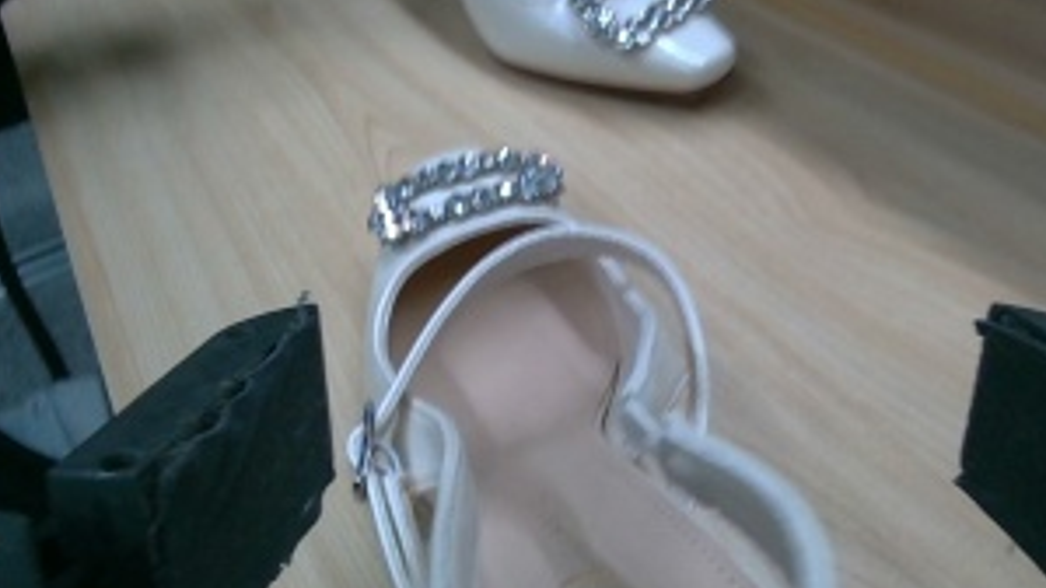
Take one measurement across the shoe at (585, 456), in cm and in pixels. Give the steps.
True size ≈ 9.7 cm
Edge pixels: (388, 568), (708, 388)
Size in the image = √((708 - 388)² + (568 - 388)²) = 367 px
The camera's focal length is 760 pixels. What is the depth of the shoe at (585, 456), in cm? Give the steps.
Distance = focal length · true size / size in the image = 760 · 9.7 / 367 = 20.1 cm
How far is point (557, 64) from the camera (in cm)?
32.4
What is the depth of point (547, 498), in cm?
19.5
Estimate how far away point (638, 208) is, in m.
0.278
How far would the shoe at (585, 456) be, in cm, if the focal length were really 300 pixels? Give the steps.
Distance = focal length · true size / size in the image = 300 · 9.7 / 367 = 7.9 cm
